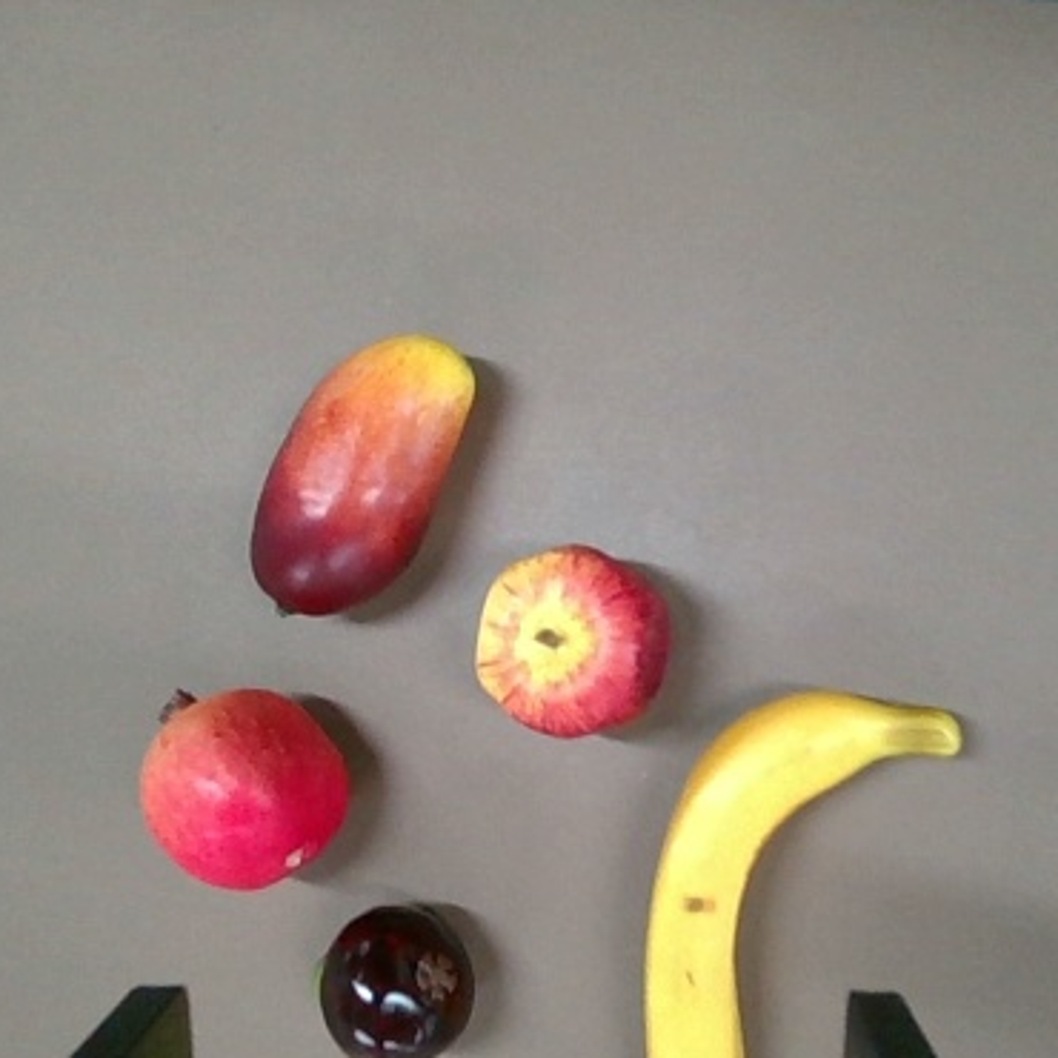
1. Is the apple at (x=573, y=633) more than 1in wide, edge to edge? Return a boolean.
true
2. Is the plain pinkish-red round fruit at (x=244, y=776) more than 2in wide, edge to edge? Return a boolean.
true
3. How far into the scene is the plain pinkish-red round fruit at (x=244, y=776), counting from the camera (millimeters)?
414mm
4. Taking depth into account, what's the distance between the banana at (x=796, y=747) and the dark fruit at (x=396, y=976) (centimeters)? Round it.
17cm
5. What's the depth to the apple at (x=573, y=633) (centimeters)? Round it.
38cm
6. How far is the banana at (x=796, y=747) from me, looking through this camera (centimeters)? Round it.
39cm
